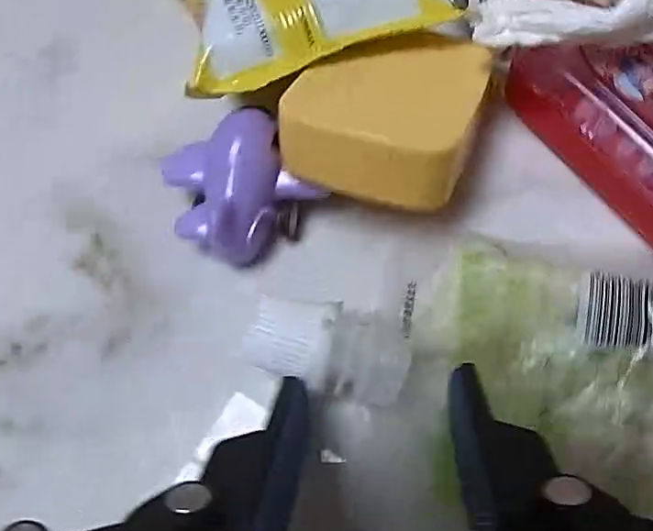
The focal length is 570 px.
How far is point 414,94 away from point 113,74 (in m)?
0.12

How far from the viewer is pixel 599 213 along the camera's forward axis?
0.15 m

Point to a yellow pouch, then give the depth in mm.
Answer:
[282,4], 137 mm

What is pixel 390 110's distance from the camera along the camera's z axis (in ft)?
0.42

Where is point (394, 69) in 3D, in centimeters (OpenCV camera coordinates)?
(1.7, -4.9, 13.4)

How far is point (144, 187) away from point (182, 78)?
0.05m

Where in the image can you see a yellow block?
(384, 133)

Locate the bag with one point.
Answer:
(556, 343)

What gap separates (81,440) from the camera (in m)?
0.14

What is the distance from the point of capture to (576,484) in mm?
75

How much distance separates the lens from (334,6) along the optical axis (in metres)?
0.14

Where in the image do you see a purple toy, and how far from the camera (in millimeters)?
(238, 184), 137 millimeters

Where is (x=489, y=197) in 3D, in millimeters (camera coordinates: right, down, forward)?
(46, -19, 156)

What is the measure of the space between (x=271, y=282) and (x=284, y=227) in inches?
0.64

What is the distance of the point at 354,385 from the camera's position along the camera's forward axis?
13.1cm

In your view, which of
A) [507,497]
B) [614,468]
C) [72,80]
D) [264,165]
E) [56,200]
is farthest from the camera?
[72,80]

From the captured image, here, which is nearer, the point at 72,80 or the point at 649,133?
the point at 649,133

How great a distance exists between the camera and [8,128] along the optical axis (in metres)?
0.19

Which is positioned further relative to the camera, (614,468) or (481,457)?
(614,468)

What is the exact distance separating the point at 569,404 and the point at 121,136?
15.8 centimetres

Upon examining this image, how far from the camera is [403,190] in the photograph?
0.426ft
